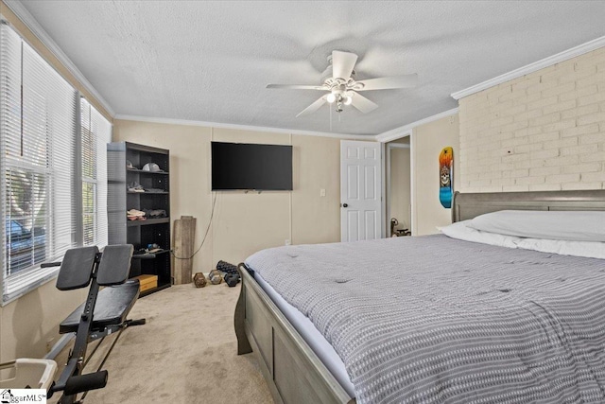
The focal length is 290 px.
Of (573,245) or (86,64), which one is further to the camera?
(86,64)

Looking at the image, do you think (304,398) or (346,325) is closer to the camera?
(346,325)

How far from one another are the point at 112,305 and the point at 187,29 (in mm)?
2111

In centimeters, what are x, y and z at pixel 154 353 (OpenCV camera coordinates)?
(-112, 115, 223)

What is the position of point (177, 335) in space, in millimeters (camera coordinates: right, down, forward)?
(-1077, 1146, 2531)

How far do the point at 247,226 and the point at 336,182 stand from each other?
5.78 feet

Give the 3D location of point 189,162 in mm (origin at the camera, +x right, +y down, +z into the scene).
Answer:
(-1674, -588, 4363)

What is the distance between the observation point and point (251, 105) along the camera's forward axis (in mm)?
3650

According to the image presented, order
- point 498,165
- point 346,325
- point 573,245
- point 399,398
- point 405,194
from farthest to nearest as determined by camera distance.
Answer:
point 405,194 > point 498,165 > point 573,245 > point 346,325 > point 399,398

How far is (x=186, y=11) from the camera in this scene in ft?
6.06

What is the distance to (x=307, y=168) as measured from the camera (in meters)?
5.08

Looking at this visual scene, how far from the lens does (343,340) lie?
0.88m

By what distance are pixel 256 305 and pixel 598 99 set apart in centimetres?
303

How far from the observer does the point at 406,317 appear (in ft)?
3.04

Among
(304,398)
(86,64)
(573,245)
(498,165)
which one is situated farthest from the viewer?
(498,165)

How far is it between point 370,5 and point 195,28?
117 cm

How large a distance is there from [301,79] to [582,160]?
2496 mm

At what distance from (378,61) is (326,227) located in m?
3.19

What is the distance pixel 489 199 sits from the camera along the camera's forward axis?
300 centimetres

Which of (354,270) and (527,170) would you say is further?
(527,170)

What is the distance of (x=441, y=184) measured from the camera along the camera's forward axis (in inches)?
159

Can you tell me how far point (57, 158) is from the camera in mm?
2412

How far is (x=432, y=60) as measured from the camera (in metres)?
2.50
